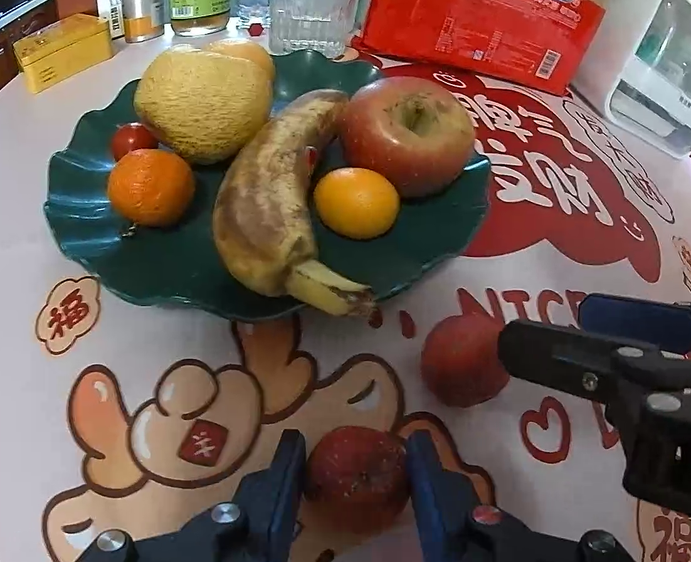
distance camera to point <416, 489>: 0.09 m
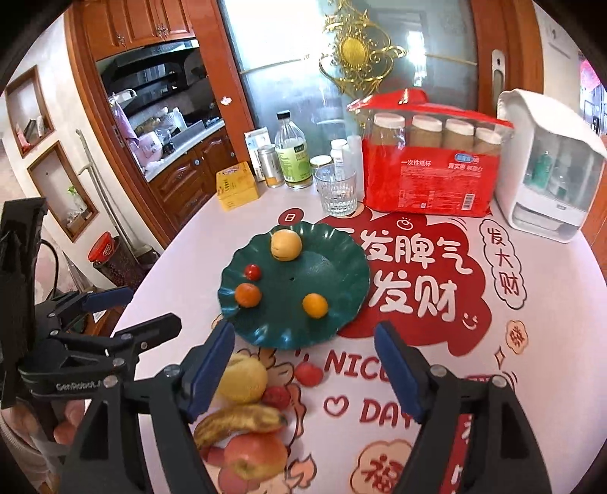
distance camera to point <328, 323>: 0.30 m
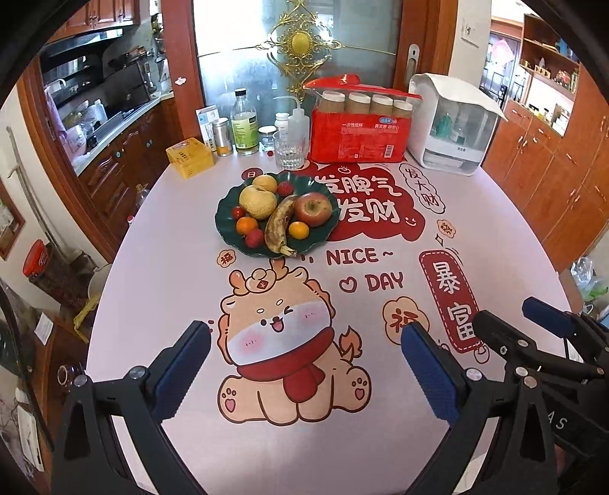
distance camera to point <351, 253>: 0.42 m
